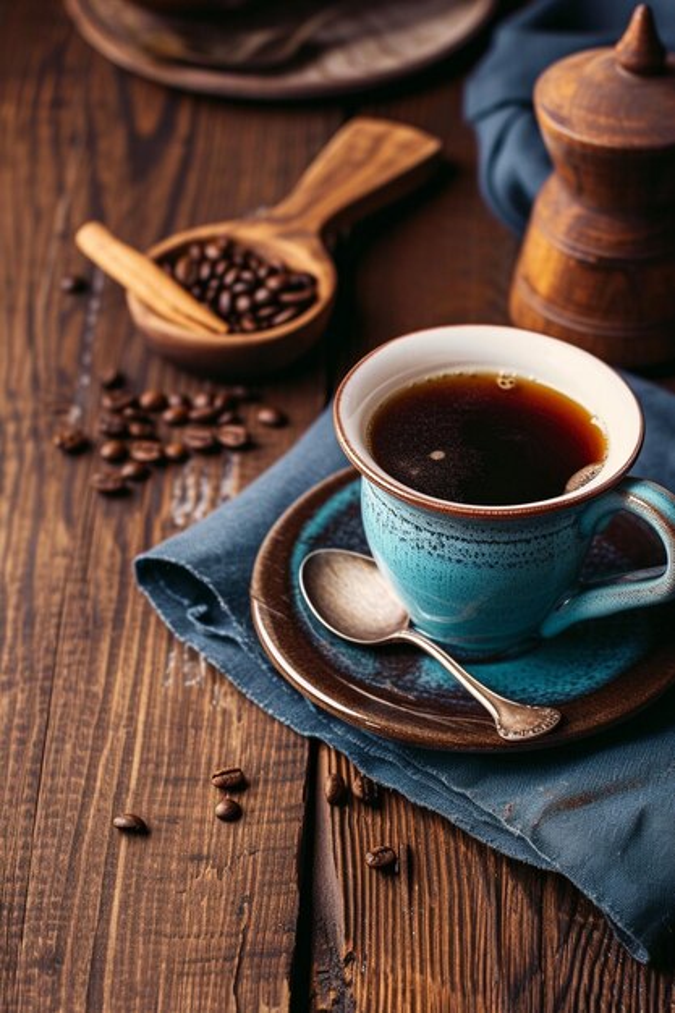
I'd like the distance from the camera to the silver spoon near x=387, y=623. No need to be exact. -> 660 mm
